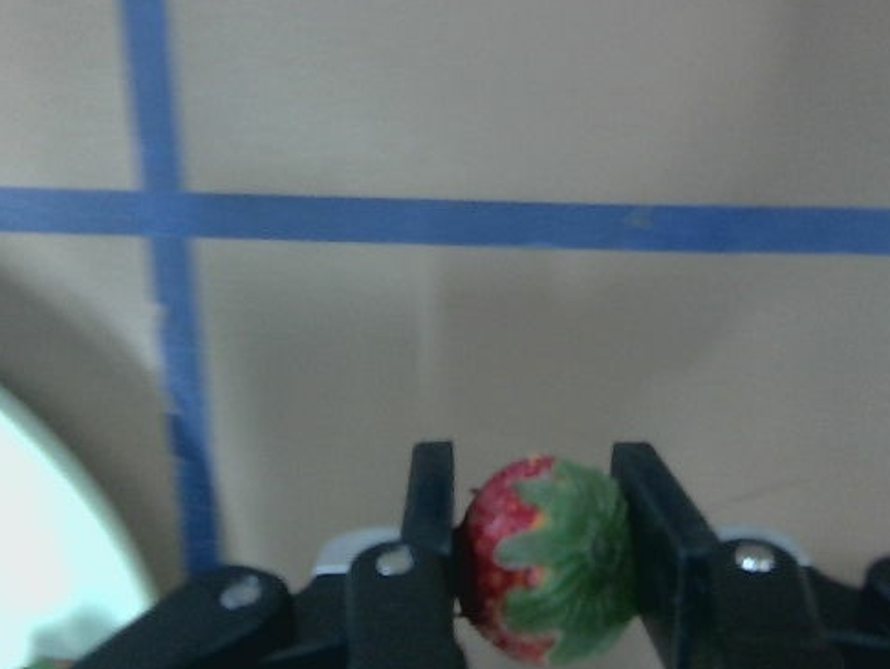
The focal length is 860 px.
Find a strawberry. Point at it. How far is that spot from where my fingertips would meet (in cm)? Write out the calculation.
Where the fingertips would meet: pixel (539, 505), depth: about 15.9 cm
Strawberry: pixel (548, 558), depth: about 12.7 cm
Forward = object depth - fingertip depth = 12.7 - 15.9 = -3.2 cm
Right of the fingertips: about -0.1 cm
Down from the fingertips: about 0.0 cm
Straight-line distance = sqrt(forward^2 + right^2 + down^2) = sqrt((-3.2)^2 + (-0.1)^2 + 0.0^2) = 3.2 cm
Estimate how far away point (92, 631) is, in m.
0.201
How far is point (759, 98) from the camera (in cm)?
17.0
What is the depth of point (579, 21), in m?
0.168
